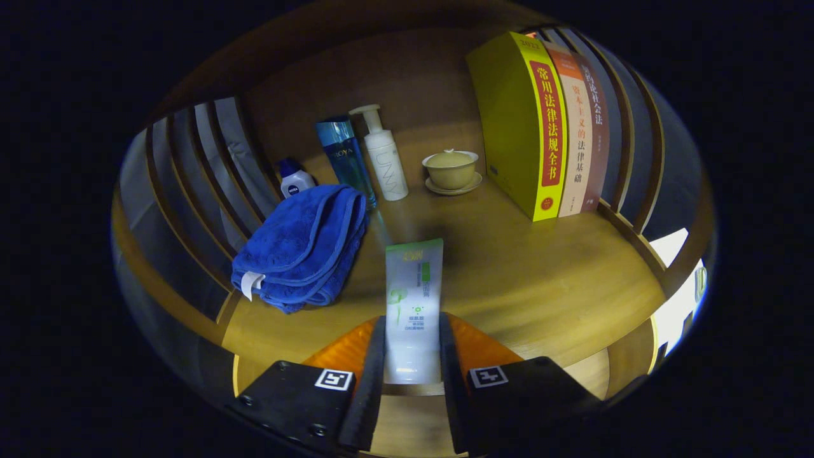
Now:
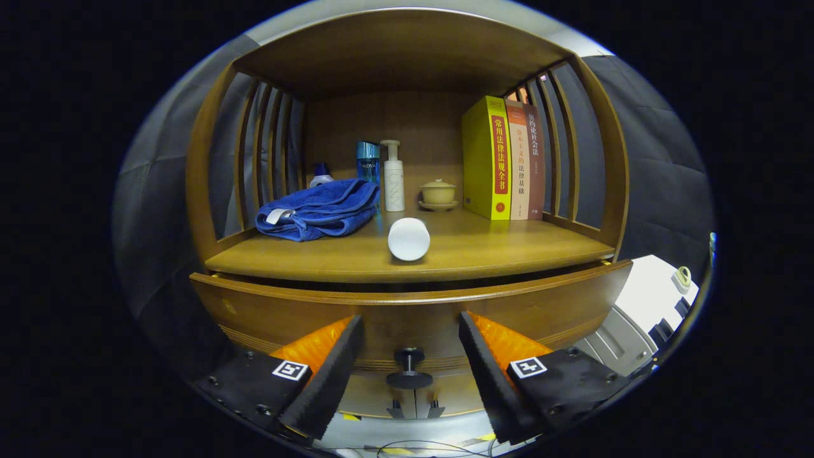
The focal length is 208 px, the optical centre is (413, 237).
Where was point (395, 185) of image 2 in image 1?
[388, 167]
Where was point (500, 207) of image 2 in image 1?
[546, 204]
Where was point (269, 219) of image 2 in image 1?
[243, 289]
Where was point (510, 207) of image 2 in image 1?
[561, 201]
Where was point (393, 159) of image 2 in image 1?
[376, 131]
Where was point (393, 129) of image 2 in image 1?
[366, 86]
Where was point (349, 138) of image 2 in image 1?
[307, 118]
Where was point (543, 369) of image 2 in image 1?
on the gripper
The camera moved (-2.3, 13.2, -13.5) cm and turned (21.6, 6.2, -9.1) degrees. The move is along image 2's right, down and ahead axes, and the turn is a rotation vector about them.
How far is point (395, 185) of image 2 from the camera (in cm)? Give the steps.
In image 1: (388, 167)
Lens distortion: too large to triangulate
Depth by eye ≈ 48.0 cm
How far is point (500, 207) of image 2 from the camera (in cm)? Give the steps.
In image 1: (546, 204)
Lens distortion: too large to triangulate
Depth by eye ≈ 37.4 cm
